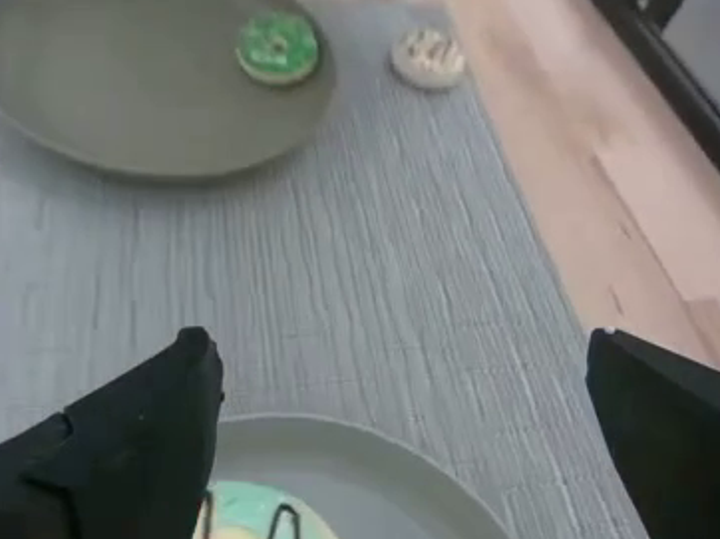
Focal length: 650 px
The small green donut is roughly 0.049 m across.
